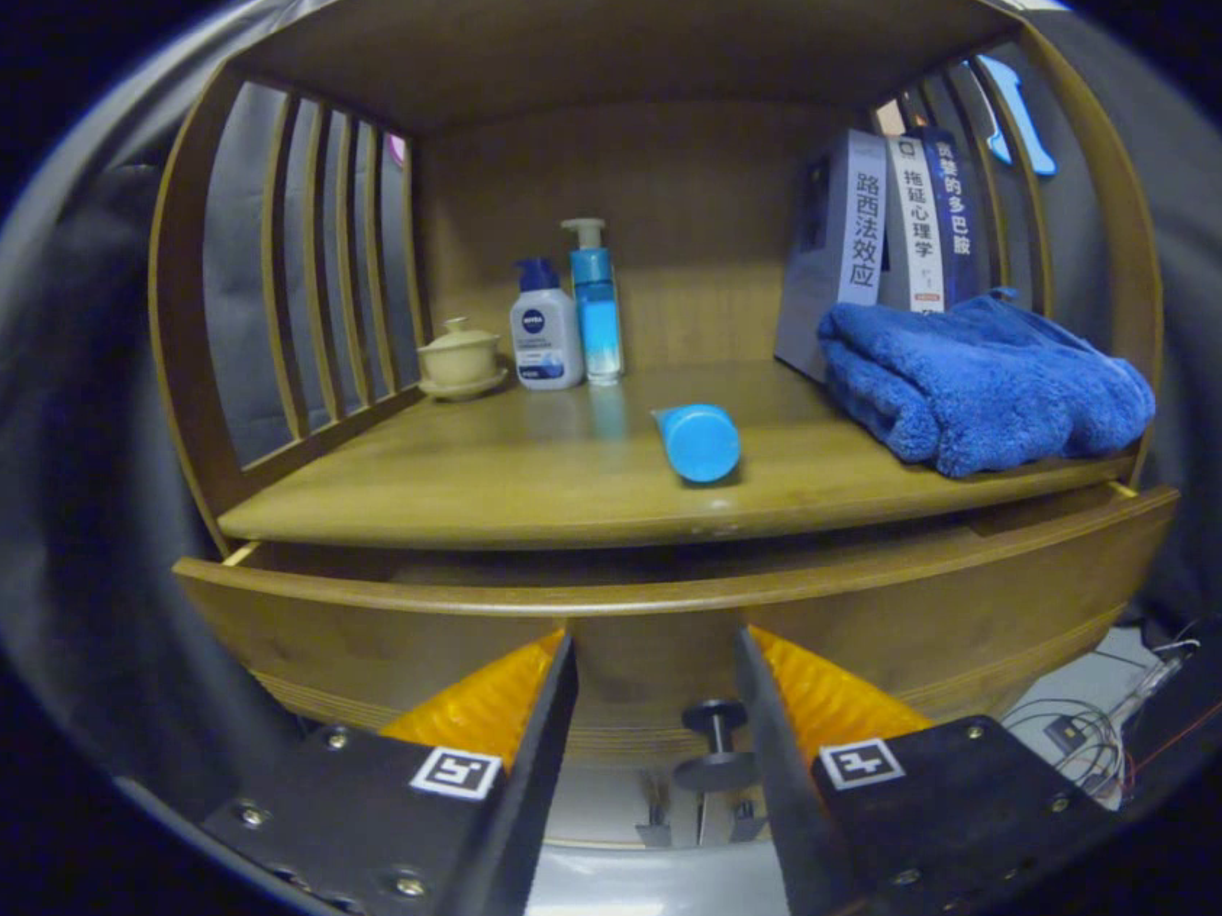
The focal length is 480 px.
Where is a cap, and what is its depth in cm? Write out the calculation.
Position in the image: (699, 434)
Opposite edges: (666, 452), (737, 431)
Apparent size = √((737 − 666)² + (452 − 431)²) = 74 px
Actual size ≈ 3.1 cm
Depth = focal length × actual size ÷ apparent size = 480 × 3.1 ÷ 74 = 20.1 cm
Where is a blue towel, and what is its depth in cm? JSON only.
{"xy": [970, 383], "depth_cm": 17.1}
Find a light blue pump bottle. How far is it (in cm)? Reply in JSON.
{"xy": [596, 299], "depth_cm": 41.1}
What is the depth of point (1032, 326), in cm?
23.6
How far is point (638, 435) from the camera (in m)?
0.281
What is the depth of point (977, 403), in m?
0.168
